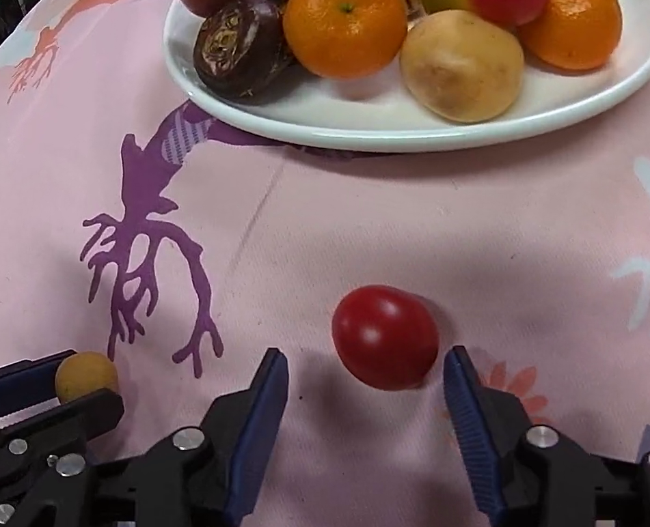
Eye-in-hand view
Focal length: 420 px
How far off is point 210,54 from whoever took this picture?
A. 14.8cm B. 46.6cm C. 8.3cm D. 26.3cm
A

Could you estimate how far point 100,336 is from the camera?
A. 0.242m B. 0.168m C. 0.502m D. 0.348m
B

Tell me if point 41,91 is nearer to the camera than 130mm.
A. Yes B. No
B

